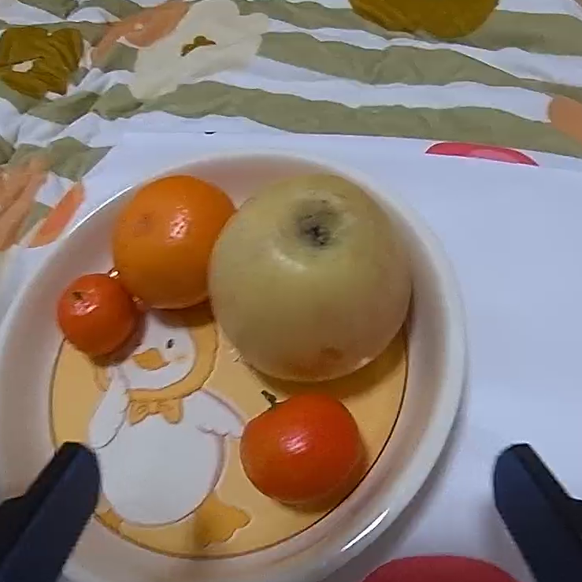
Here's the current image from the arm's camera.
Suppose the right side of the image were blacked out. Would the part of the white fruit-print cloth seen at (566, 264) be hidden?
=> yes
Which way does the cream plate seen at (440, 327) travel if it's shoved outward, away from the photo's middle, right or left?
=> right
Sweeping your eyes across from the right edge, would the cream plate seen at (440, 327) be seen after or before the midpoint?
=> before
